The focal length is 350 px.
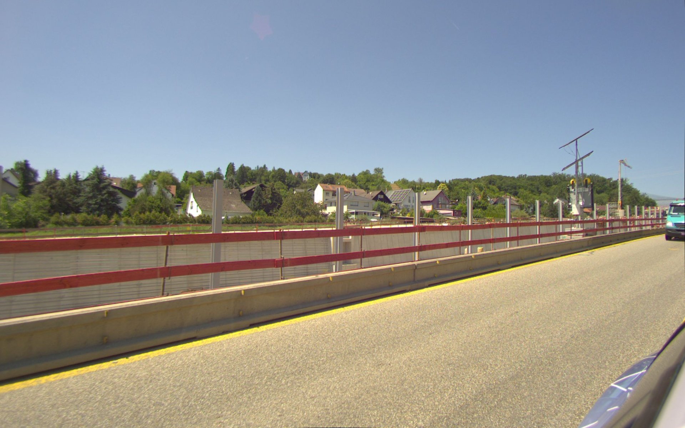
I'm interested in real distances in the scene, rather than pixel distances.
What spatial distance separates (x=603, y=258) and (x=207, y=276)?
28657mm

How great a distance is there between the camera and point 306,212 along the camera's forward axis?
243ft

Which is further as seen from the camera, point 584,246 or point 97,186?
point 97,186

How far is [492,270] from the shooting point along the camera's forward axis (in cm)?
922

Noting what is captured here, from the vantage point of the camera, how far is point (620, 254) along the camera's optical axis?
1260 centimetres

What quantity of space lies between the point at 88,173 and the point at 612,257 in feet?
239

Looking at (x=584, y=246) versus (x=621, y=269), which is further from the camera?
(x=584, y=246)

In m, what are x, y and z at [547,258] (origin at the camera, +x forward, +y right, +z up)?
(11.64, 6.90, -1.52)

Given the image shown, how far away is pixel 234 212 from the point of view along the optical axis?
66.7 metres

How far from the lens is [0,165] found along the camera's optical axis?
7798mm

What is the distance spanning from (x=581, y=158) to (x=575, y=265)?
13953 millimetres

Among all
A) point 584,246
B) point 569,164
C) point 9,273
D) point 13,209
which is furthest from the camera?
point 13,209

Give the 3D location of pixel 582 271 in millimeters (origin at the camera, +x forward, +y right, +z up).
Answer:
(8841, 6112, -1491)

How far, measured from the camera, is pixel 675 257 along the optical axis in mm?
11843

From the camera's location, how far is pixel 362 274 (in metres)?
42.3

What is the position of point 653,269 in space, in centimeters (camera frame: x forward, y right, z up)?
(928, 827, -150)

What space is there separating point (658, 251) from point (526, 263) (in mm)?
7520

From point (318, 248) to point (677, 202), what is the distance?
2947 centimetres

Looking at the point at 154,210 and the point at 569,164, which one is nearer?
the point at 569,164

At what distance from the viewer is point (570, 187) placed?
886 inches

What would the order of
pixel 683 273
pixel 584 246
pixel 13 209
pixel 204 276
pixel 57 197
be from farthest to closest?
1. pixel 57 197
2. pixel 13 209
3. pixel 204 276
4. pixel 584 246
5. pixel 683 273

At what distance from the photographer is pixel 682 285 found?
7.24 meters

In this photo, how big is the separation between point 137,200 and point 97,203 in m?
6.07
